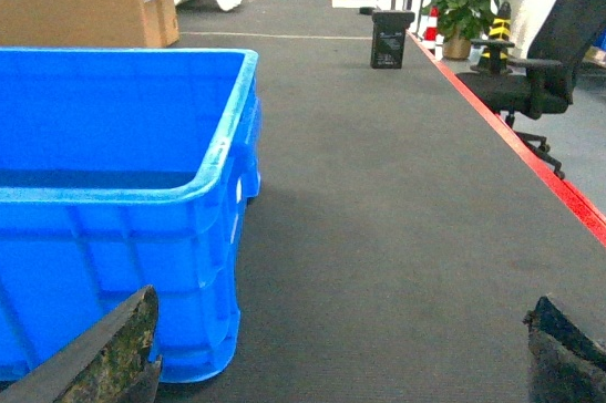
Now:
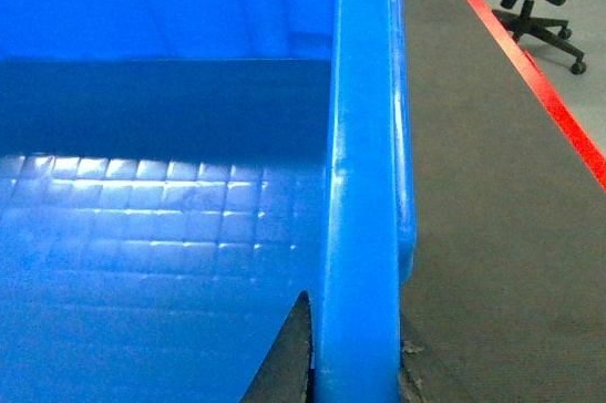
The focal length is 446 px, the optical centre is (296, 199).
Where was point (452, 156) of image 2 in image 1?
[435, 171]
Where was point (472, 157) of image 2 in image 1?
[451, 173]
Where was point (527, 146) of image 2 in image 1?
[497, 170]
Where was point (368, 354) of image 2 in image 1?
on the gripper
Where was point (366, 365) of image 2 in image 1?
on the gripper
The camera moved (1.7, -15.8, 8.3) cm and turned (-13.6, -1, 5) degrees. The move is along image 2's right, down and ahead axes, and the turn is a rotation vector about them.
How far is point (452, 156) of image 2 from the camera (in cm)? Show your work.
In image 1: (435, 171)
Lens distortion: small
With the camera's turn undone = (435, 171) rotated by (13.6, 1, -5) degrees = (443, 47)
Parallax in y = 47 − 156 = -109 px
Pixels from centre = 47 − 199 = -152 px
Depth = (focal length × move down − pixels from centre × move ahead) ÷ parallax = (446 × (-15.8) − (-152) × 8.3) ÷ (-109) = (-7046.8 − (-1261.6)) ÷ (-109) = -5785.2 ÷ (-109) = 53.1 cm
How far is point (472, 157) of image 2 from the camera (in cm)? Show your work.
In image 1: (451, 173)
Lens distortion: small
With the camera's turn undone = (451, 173) rotated by (13.6, 1, -5) degrees = (460, 48)
Parallax in y = 48 − 157 = -109 px
Pixels from centre = 48 − 199 = -151 px
Depth = (focal length × move down − pixels from centre × move ahead) ÷ parallax = (446 × (-15.8) − (-151) × 8.3) ÷ (-109) = (-7046.8 − (-1253.3)) ÷ (-109) = -5793.5 ÷ (-109) = 53.2 cm
